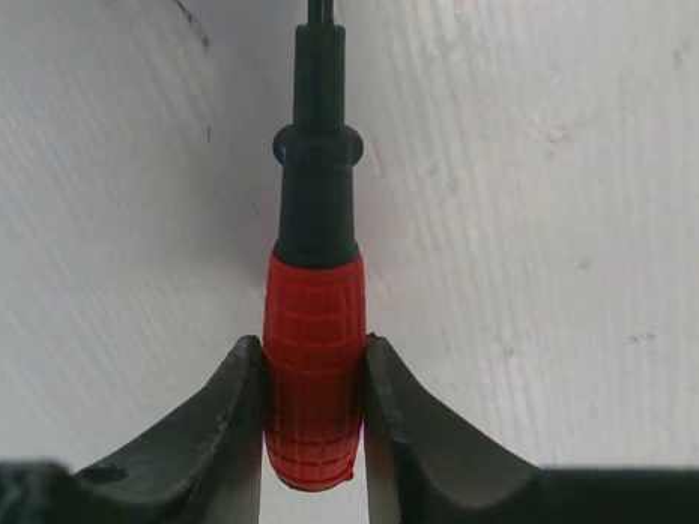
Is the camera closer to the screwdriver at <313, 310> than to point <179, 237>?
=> yes
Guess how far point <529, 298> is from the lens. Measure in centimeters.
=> 17 centimeters
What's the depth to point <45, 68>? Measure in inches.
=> 5 inches
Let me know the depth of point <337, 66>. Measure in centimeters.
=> 11 centimeters
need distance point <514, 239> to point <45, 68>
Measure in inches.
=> 4 inches
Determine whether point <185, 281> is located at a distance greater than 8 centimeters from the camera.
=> yes
